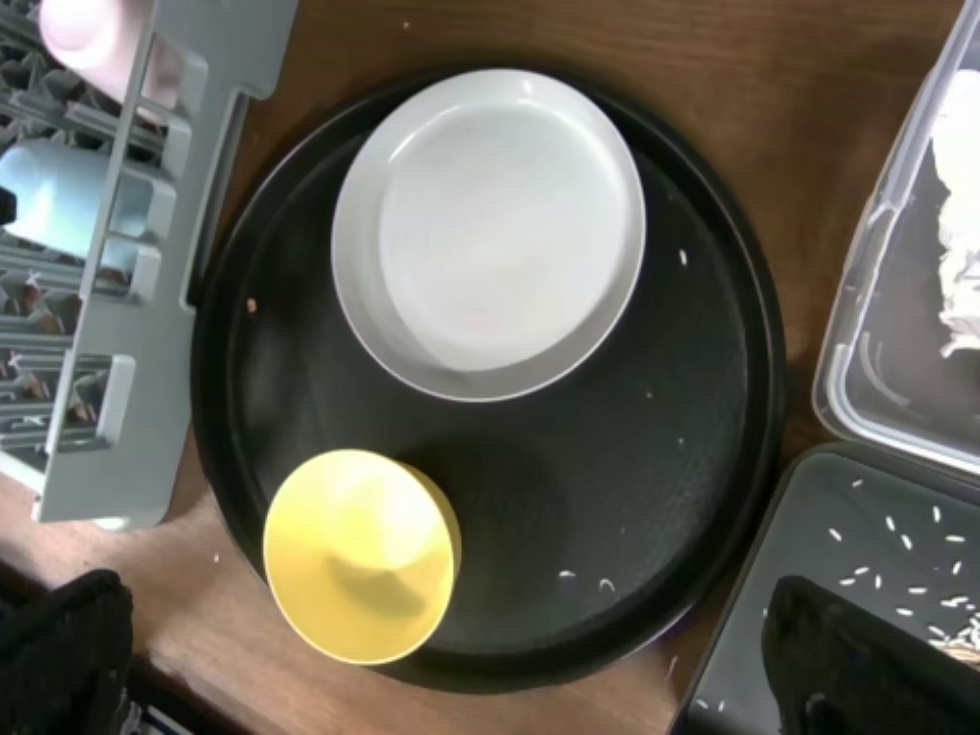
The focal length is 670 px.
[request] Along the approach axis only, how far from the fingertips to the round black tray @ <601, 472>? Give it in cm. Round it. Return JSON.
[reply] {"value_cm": 24}
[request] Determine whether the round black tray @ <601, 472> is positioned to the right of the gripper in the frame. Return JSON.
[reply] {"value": true}
